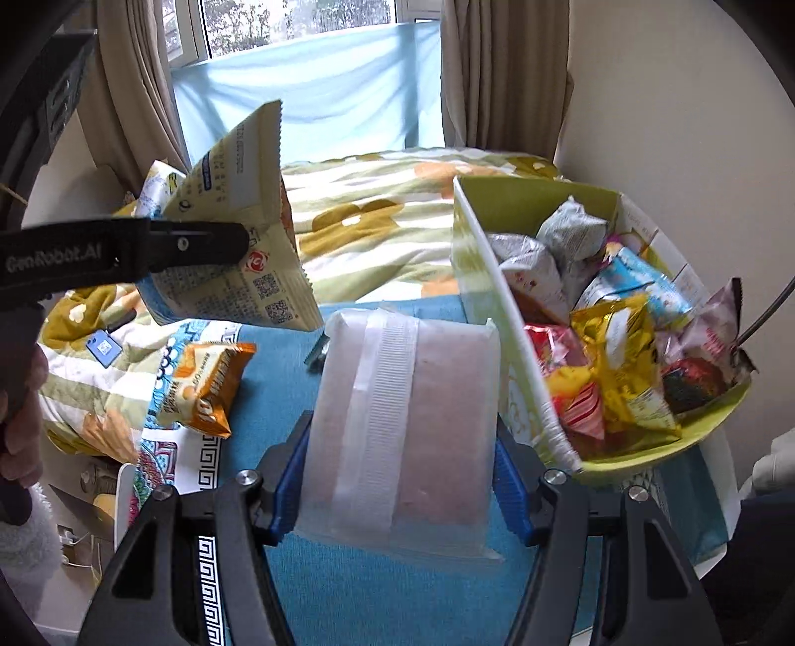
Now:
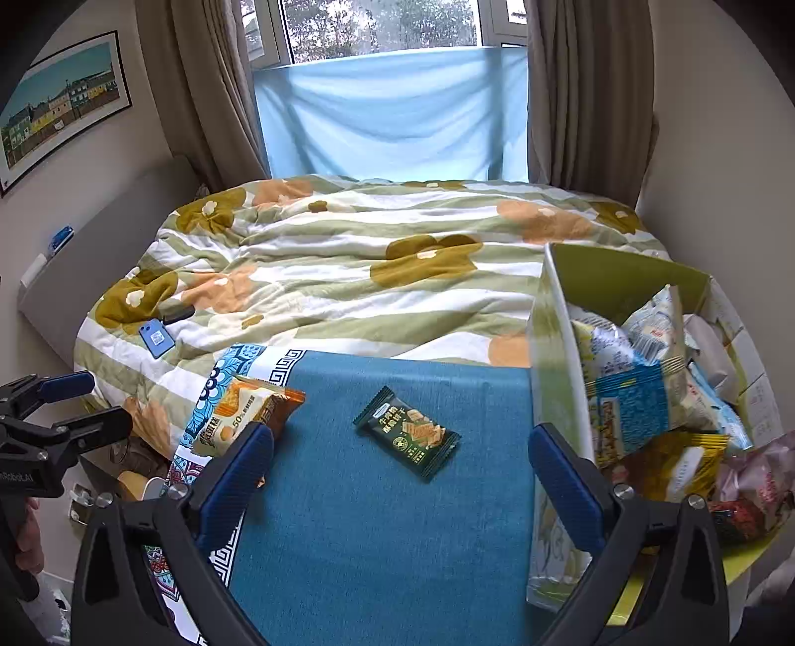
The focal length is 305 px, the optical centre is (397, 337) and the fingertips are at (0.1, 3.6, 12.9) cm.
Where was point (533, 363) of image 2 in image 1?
[463, 291]
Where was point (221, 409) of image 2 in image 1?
[179, 372]
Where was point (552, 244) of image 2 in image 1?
[460, 178]
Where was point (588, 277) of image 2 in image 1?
[499, 203]
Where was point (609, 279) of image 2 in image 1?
[518, 202]
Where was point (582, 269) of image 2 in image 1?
[491, 195]
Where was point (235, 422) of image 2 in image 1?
[195, 380]
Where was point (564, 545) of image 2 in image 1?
[521, 417]
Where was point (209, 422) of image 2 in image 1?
[170, 387]
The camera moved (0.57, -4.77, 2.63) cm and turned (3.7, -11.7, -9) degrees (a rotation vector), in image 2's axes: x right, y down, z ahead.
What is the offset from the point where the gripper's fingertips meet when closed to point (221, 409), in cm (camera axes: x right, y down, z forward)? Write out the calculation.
Match in image 1: (179, 372)
Lens distortion: too large to triangulate
Depth ≈ 25.0 cm
Right of the camera ≈ -16.8 cm
Down from the camera ≈ 6.9 cm
From the fingertips = (right, down, depth) - fingertips = (-16.8, 6.9, 25.0) - (0.1, 3.6, 12.9) = (-16.9, 3.3, 12.1) cm
Between the fingers? no
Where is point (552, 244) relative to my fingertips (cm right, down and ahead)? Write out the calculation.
Match in image 1: (460, 178)
Lens distortion: too large to triangulate
Depth ≈ 24.1 cm
Right of the camera ≈ 14.0 cm
Down from the camera ≈ -8.4 cm
From the fingertips = (right, down, depth) - fingertips = (14.0, -8.4, 24.1) - (0.1, 3.6, 12.9) = (13.9, -12.0, 11.2) cm
Between the fingers? no
